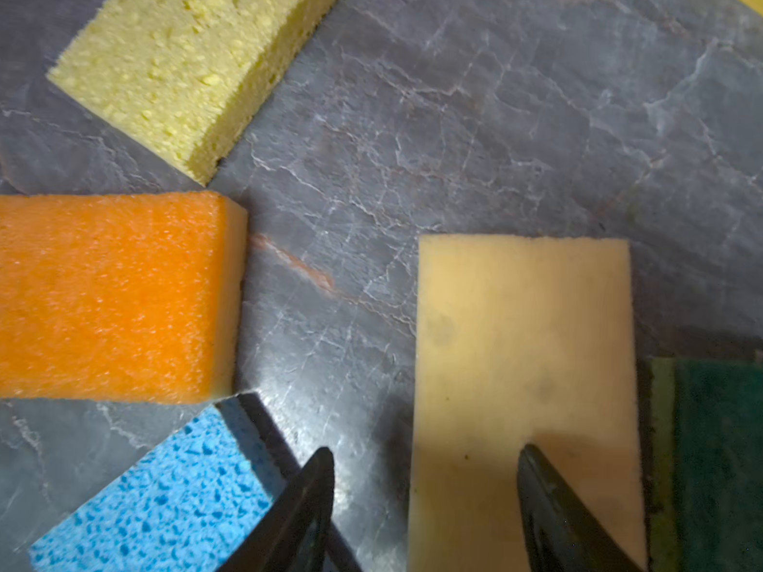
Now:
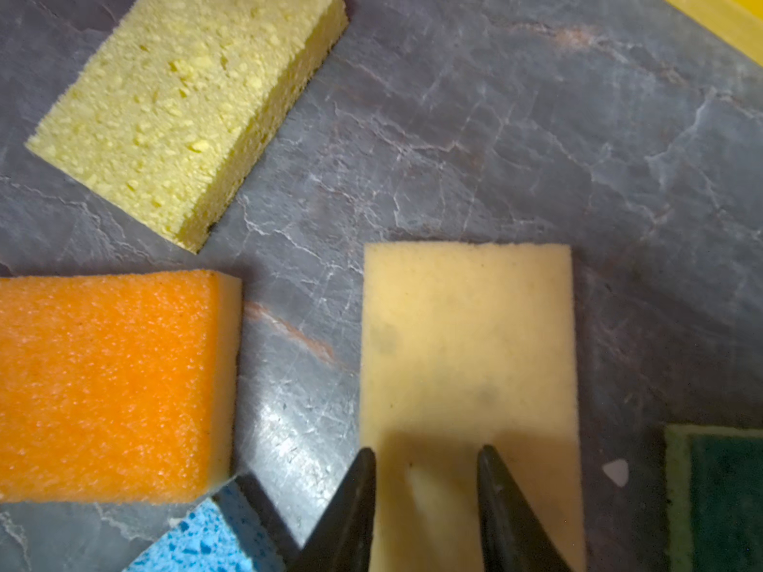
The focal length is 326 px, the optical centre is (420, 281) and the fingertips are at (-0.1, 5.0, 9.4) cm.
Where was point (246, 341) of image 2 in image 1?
[250, 269]
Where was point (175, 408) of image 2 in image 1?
[182, 317]
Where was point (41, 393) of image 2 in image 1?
[58, 301]
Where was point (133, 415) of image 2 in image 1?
[142, 323]
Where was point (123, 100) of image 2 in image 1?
[139, 35]
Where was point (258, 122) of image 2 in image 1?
[267, 60]
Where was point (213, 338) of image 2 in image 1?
[219, 256]
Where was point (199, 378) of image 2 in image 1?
[205, 291]
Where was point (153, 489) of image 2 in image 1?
[159, 390]
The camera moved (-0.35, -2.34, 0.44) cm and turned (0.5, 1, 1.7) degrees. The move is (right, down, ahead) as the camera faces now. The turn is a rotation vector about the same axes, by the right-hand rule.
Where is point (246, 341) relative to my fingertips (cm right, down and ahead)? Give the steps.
Match in image 1: (250, 269)
Lens distortion: small
With the camera's turn undone = (250, 269) rotated by (-0.5, -1, -1.7) degrees = (242, 277)
Shift in y = 277 - 341 = -64 px
Pixels from centre = 277 - 281 = -4 px
Depth = (focal length * move down - pixels from centre * move ahead) / shift = (326 * (-2.34) - (-4) * 0.44) / (-64) = (-762.84 - (-1.76)) / (-64) = -761.08 / (-64) = 11.9 cm
Right of the camera = (x - centre x) * depth / focal length = (246 - 420) * 11.9 / 326 = -6.4 cm
Down from the camera = (y - centre y) * depth / focal length = (341 - 281) * 11.9 / 326 = 2.2 cm
Offset = (right, down, depth) - fingertips = (-6.4, 2.2, 11.9) - (-0.1, 5.0, 9.4) = (-6.3, -2.8, 2.5) cm
If I closed now, would that point be between the fingertips? no
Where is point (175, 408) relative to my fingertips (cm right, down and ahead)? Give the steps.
Match in image 1: (182, 317)
Lens distortion: small
With the camera's turn undone = (182, 317) rotated by (-0.5, -1, -1.7) degrees = (174, 328)
Shift in y = 328 - 408 = -80 px
Pixels from centre = 328 - 281 = 47 px
Depth = (focal length * move down - pixels from centre * move ahead) / shift = (326 * (-2.34) - 47 * 0.44) / (-80) = (-762.84 - 20.68) / (-80) = -783.52 / (-80) = 9.8 cm
Right of the camera ~ -7.4 cm
Down from the camera ~ 3.6 cm
Offset = (right, down, depth) - fingertips = (-7.4, 3.6, 9.8) - (-0.1, 5.0, 9.4) = (-7.3, -1.4, 0.4) cm
If I closed now, would that point be between the fingertips? no
